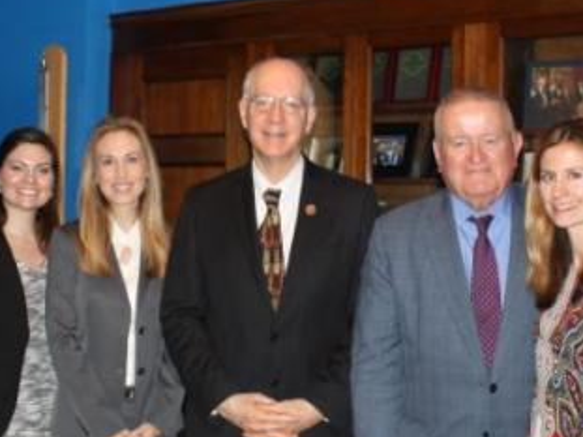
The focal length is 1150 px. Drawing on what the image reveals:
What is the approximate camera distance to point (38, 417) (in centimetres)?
325

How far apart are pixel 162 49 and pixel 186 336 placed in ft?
8.27

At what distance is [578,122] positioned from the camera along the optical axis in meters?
2.53

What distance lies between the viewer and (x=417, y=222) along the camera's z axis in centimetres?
285

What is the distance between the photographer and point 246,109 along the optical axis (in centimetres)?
304

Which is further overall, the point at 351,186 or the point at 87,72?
the point at 87,72

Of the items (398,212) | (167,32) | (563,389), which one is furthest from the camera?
(167,32)

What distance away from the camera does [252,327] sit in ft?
9.70

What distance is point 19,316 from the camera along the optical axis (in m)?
3.20

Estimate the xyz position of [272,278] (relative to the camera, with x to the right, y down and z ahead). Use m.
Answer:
(-0.05, 0.15, 2.99)

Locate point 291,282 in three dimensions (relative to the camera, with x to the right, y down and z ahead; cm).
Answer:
(0, 16, 296)

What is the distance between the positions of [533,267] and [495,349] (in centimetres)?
22

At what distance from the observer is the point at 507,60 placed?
4.27 metres

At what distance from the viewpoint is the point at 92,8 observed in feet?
17.8

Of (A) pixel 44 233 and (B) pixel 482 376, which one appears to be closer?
(B) pixel 482 376

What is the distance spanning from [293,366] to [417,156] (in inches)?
68.6

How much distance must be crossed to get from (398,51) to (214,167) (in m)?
1.02

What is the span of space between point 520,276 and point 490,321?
0.13 meters

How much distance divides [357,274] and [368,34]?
1834 millimetres

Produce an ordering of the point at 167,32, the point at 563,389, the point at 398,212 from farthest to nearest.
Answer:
the point at 167,32, the point at 398,212, the point at 563,389

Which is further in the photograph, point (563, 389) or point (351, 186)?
point (351, 186)

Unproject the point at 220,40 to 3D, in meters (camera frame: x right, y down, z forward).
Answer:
(-0.31, -0.78, 5.05)

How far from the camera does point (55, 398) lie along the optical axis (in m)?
3.24
